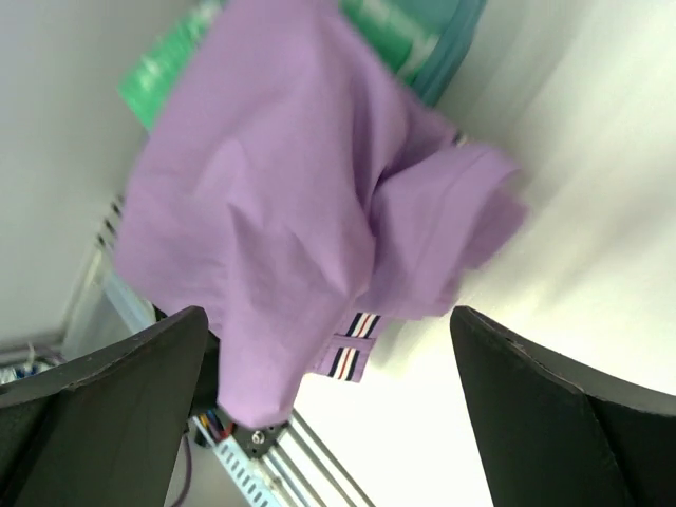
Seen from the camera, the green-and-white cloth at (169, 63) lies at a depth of 14 inches.
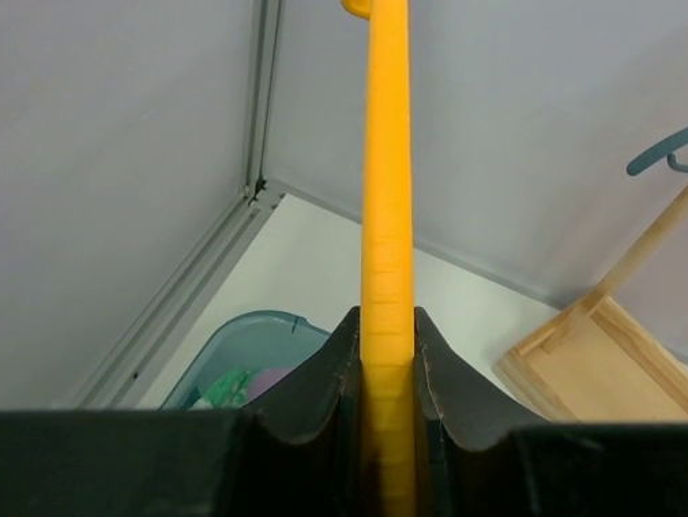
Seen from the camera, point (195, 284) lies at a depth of 31 inches.
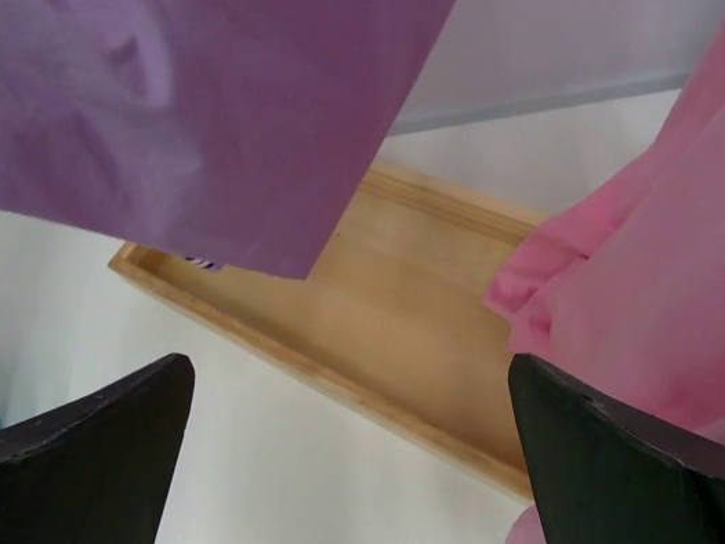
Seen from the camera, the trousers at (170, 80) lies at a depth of 8 inches.
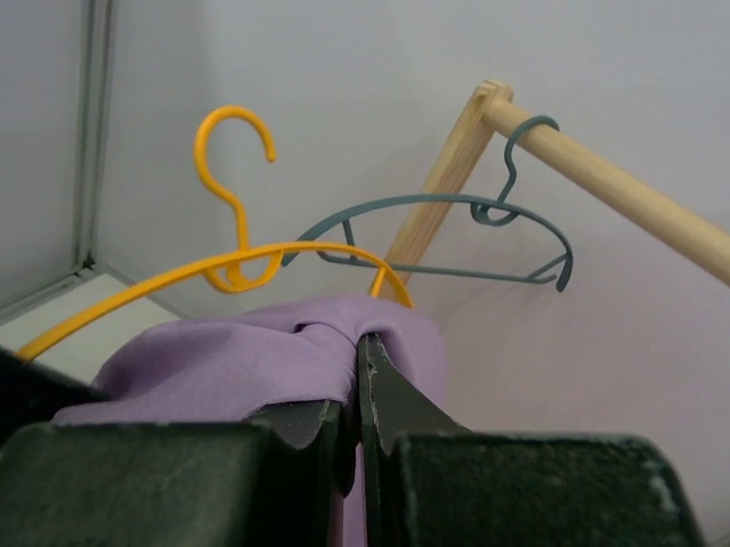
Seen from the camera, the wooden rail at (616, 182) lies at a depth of 14 inches.
